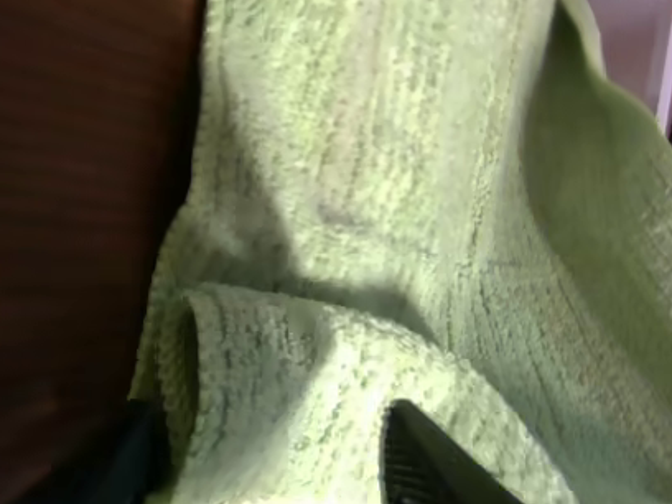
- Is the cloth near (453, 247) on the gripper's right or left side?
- Right.
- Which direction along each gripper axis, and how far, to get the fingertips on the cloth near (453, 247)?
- 7.4 cm right / 2.4 cm down / 11.5 cm forward.
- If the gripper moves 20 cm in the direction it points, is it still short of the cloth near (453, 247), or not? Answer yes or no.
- No.
